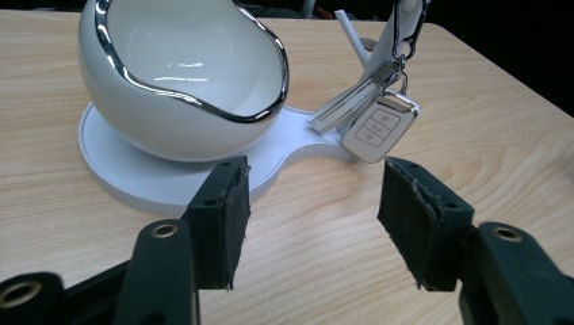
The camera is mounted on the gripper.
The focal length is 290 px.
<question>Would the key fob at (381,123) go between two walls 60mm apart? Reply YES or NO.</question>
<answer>YES</answer>
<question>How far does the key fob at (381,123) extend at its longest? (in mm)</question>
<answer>65</answer>
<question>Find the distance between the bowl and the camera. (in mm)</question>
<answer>241</answer>
